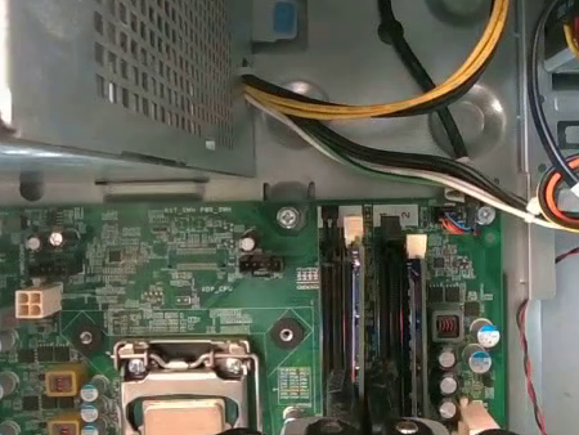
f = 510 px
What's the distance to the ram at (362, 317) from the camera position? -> 162 millimetres.
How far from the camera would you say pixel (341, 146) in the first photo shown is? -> 180 millimetres.
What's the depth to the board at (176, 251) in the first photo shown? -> 194 millimetres.
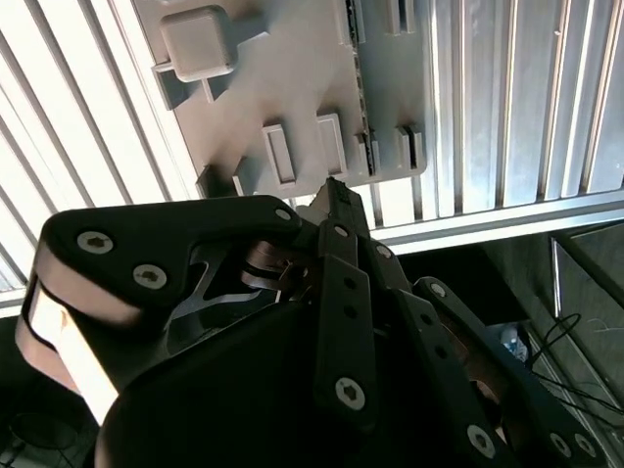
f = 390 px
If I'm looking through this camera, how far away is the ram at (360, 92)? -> 313 millimetres.
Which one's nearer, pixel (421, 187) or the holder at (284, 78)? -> The holder at (284, 78).
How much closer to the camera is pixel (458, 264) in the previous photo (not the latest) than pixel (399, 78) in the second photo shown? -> 129 millimetres.
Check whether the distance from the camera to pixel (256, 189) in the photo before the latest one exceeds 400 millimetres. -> No.
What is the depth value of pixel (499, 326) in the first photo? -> 183 millimetres.
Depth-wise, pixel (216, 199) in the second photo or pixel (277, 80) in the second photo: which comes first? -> Pixel (216, 199) in the second photo.
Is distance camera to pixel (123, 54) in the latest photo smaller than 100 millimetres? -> No.
